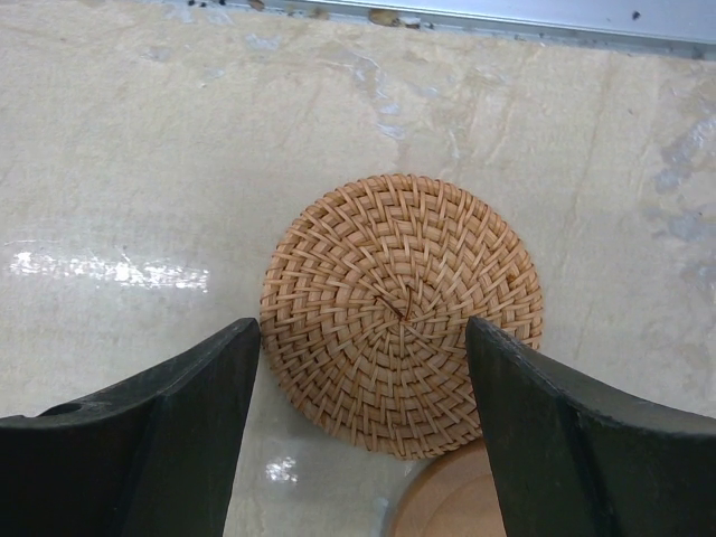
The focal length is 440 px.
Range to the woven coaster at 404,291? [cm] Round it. 15 centimeters or so.
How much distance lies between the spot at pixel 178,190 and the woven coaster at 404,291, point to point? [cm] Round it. Roughly 9 centimeters.
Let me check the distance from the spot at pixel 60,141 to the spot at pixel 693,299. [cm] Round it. Looks like 24 centimeters.
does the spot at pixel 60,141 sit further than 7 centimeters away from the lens yes
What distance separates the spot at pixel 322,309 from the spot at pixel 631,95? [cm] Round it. About 14 centimeters.
